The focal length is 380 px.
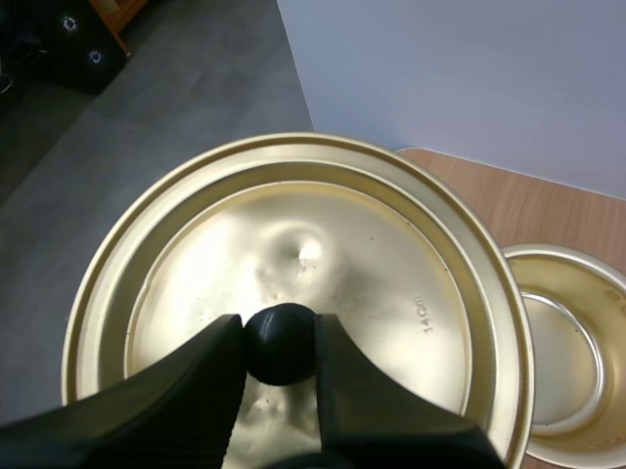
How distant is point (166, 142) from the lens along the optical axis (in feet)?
5.137

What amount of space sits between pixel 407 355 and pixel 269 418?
5.3 cm

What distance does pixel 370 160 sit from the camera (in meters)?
0.146

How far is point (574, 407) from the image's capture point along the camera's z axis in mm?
317

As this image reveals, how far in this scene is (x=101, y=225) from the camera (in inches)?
55.63

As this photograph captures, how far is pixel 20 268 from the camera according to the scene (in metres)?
1.375

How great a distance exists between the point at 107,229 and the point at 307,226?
147.6cm

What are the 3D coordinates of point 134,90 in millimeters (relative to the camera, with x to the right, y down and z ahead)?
(-868, -673, 1767)

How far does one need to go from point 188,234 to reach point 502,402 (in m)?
0.127

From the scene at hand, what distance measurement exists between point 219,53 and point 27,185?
101.8cm

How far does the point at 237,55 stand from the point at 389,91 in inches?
62.93

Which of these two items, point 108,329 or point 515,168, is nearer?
point 108,329

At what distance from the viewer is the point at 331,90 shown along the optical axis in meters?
0.448

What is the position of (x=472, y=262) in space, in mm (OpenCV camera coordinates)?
(54, 10, 135)

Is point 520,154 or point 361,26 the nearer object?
point 361,26

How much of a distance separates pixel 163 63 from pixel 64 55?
0.420 metres

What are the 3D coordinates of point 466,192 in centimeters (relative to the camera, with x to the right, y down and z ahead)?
(16.5, -4.6, 43.0)

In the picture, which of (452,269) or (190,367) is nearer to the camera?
(190,367)

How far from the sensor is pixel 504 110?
0.370 meters

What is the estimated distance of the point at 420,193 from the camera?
14.2 cm

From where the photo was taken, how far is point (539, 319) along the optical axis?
1.160 ft

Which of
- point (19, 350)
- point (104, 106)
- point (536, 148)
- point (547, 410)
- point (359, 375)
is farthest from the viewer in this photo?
point (104, 106)

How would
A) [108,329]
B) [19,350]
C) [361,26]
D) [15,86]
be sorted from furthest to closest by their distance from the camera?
[15,86] → [19,350] → [361,26] → [108,329]
